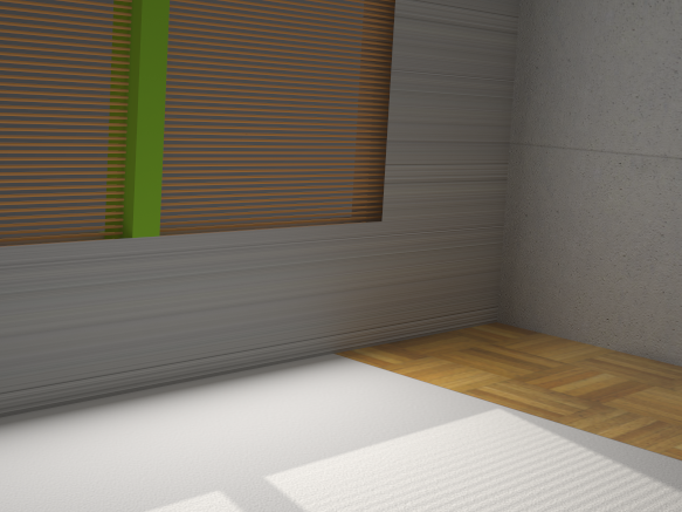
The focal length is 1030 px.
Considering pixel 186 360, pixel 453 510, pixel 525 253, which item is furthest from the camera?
pixel 525 253

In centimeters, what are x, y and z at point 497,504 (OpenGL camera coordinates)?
(52, -82, -347)

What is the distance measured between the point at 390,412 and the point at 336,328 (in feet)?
3.26

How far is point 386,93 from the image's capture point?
5.43 m

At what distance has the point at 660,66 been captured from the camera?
17.7ft

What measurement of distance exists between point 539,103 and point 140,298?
2.73m

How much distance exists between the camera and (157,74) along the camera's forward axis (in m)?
4.32

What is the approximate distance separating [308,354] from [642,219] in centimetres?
195

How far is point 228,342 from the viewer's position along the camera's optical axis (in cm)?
483

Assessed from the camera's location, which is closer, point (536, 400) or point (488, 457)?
point (488, 457)

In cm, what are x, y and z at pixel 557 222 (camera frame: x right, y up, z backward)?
(125, 20, -593)

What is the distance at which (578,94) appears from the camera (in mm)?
5763

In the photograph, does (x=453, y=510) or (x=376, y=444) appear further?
(x=376, y=444)

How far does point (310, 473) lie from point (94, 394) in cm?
117

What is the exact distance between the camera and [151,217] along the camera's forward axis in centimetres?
442

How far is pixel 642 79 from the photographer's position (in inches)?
216

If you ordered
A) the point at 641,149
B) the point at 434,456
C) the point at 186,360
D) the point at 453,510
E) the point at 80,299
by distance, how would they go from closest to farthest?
1. the point at 453,510
2. the point at 434,456
3. the point at 80,299
4. the point at 186,360
5. the point at 641,149

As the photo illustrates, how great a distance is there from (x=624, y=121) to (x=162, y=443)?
3.12 meters

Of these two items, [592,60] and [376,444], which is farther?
[592,60]

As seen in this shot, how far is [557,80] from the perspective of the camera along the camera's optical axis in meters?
5.85

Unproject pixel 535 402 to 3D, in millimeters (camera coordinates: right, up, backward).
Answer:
(870, -651, -4656)

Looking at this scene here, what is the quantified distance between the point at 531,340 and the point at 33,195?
2.98 m

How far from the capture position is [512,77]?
6.06 metres
